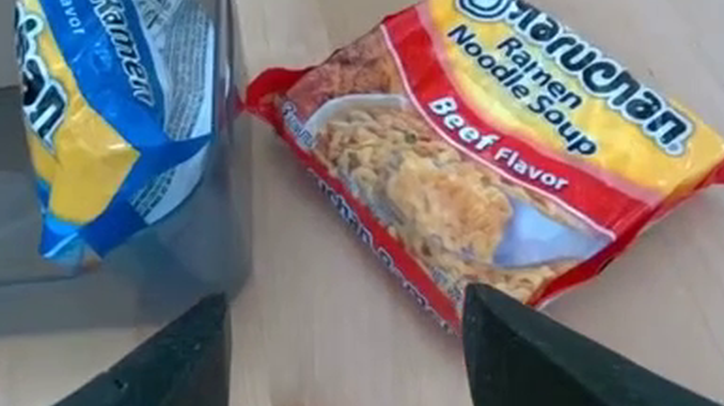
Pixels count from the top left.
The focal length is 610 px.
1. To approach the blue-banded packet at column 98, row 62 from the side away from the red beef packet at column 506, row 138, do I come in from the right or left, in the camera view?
left
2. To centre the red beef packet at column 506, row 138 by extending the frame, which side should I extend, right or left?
right
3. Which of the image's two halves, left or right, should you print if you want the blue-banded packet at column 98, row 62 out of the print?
right
